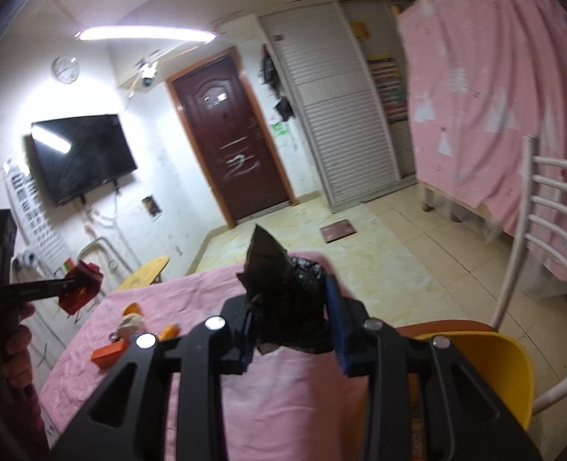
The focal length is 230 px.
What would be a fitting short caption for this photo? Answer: Robot gripper at work in a room
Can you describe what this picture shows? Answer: A gripper holds a crumpled black item above a table with a pink cover, in a tiled room with a dark door, a wall-mounted screen and a pink curtain.
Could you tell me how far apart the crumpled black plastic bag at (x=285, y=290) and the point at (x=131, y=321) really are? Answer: around 0.328 metres
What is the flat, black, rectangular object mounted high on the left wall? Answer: A television or monitor screen
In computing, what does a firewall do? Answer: It monitors network traffic and blocks connections that break its security rules.
